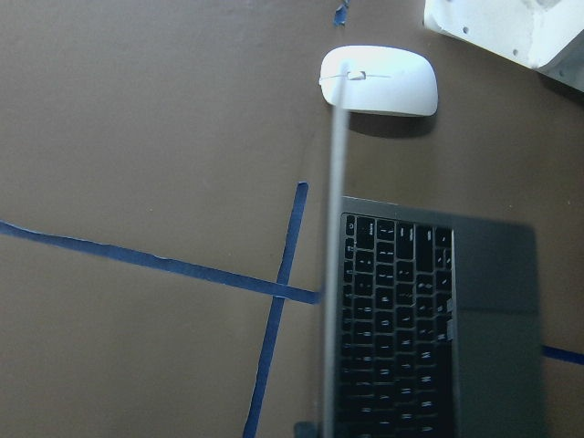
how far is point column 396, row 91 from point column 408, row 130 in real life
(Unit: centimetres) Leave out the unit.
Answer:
3.9
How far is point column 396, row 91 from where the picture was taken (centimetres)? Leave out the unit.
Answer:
36.0
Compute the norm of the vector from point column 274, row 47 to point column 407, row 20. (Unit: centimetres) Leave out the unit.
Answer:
13.5
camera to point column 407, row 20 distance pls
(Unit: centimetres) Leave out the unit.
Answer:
39.4
